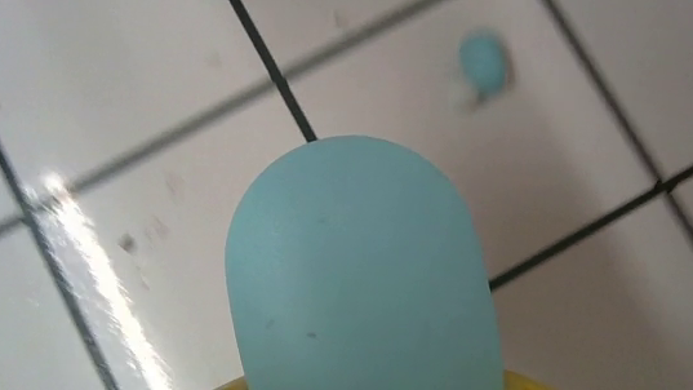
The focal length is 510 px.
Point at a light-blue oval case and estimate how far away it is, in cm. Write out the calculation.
Position in the image: (363, 307)
Opposite edges: (239, 351), (489, 293)
Size in the image = sqrt((489 - 239)^2 + (351 - 293)^2) = 257 px
Real size: about 4.0 cm
Depth = focal length * real size / size in the image = 510 * 4.0 / 257 = 7.9 cm
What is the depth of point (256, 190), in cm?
7.9
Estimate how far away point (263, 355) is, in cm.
7.8
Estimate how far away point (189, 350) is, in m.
0.173
